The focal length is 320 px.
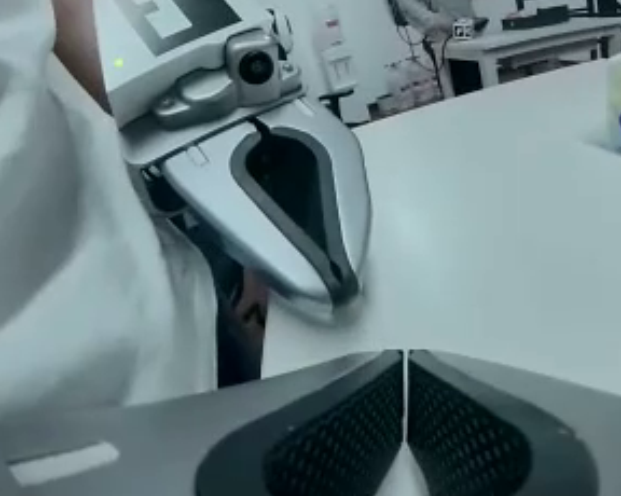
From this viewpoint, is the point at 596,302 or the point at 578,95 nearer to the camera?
the point at 596,302

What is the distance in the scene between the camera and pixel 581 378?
9.3 cm

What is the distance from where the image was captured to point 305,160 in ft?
0.545

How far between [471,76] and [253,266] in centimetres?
161.5

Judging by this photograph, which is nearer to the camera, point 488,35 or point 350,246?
point 350,246

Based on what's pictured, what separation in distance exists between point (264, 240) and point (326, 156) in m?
0.054

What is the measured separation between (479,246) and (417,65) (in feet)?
12.281

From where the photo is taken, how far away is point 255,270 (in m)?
0.135

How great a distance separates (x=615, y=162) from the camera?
0.168 metres

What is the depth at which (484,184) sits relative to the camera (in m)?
0.216

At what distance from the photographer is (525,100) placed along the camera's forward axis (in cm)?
32.9

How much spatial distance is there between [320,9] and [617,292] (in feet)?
12.564

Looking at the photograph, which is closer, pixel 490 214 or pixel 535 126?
pixel 490 214

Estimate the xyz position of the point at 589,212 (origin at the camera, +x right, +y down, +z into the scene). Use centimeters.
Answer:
(16.5, -1.6, 14.8)

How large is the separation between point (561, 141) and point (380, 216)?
182 mm

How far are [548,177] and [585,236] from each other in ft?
0.241

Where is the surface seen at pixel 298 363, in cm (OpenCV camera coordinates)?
(-0.7, 5.4, 15.5)

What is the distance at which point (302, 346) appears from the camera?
163mm

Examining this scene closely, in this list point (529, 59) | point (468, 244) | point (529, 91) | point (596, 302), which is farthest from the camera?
point (529, 59)

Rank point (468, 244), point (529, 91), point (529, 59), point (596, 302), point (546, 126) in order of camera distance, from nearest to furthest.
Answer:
point (596, 302) < point (468, 244) < point (546, 126) < point (529, 91) < point (529, 59)

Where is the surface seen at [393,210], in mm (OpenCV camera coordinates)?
(61, -27, 234)

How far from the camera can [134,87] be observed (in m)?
0.140

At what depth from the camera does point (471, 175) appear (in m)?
0.233
